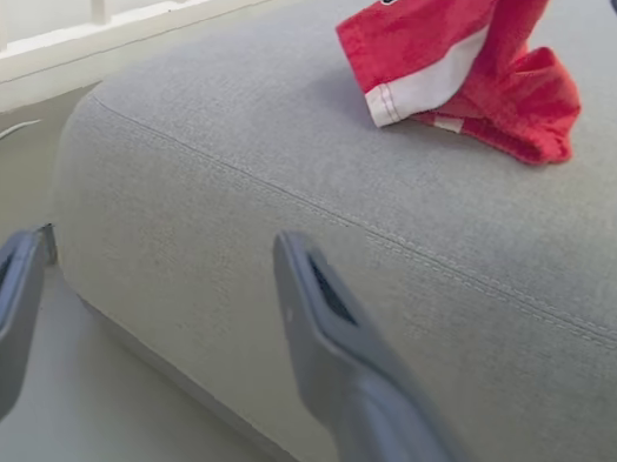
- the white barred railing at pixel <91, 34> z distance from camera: 79 cm
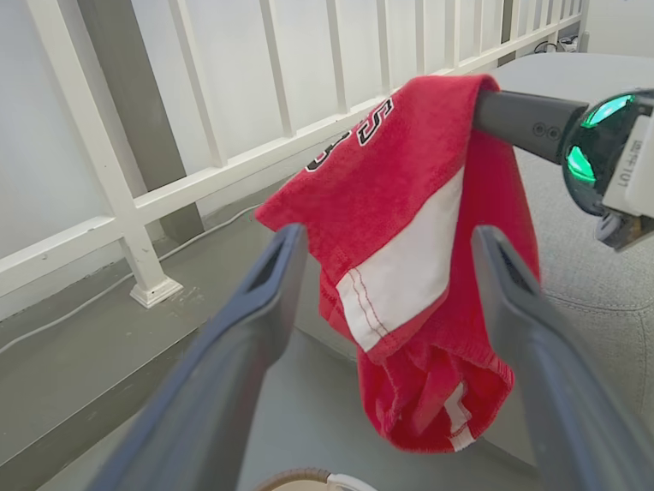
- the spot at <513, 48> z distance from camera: 180 cm
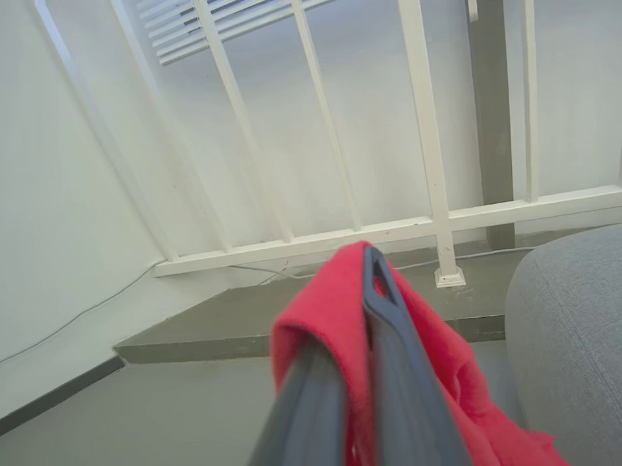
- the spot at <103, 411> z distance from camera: 89 cm
